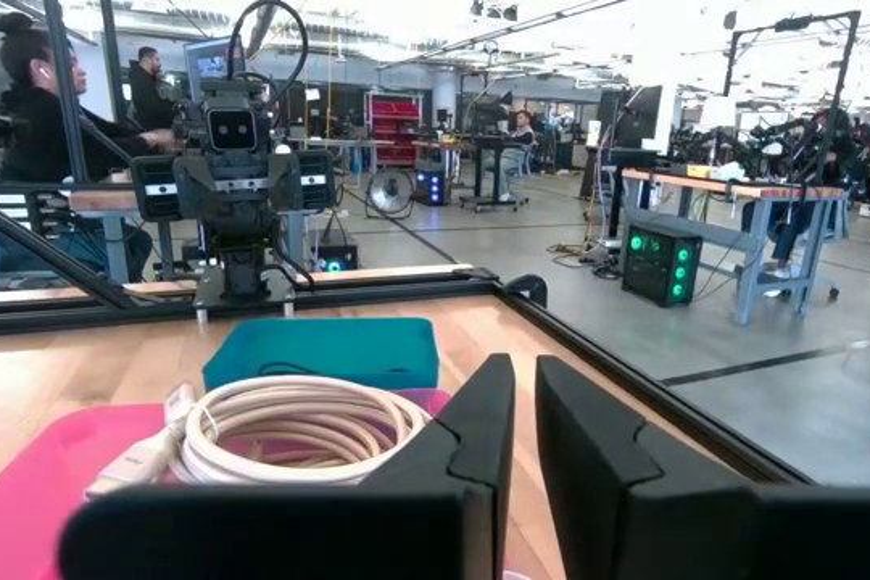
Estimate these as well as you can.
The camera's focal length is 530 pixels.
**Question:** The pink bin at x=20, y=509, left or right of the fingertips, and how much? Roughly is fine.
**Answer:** left 0.27 m

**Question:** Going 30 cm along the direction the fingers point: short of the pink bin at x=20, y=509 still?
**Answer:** no

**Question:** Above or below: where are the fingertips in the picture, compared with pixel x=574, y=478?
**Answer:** above

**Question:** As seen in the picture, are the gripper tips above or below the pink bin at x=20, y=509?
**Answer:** above

